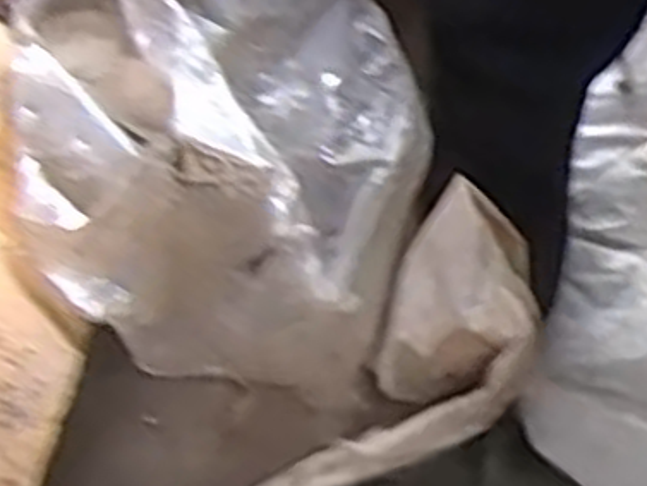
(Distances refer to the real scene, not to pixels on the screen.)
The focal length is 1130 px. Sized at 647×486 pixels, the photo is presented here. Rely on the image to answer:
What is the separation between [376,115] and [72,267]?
0.21m

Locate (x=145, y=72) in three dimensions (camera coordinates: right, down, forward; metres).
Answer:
(-0.116, -0.110, 0.726)

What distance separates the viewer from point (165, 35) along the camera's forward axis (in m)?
0.71

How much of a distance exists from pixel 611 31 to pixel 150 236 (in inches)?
13.00

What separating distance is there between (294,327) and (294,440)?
80 mm

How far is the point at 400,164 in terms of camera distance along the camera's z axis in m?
0.69

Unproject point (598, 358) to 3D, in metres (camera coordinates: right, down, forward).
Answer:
(0.182, 0.075, 0.777)

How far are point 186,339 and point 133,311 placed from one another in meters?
0.04

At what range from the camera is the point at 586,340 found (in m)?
0.79

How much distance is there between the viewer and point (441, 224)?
65.9cm

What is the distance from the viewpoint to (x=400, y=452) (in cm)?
57.6

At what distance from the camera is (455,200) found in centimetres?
64.5

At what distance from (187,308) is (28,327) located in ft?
0.32

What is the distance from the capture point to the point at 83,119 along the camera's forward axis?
0.70 meters

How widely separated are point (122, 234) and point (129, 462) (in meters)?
0.17

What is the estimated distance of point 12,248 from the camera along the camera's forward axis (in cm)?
65.6

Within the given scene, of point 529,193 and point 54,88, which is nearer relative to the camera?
point 54,88

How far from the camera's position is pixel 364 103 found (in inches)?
28.61

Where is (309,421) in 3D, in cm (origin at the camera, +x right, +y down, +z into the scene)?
(-0.9, 11.1, 72.1)
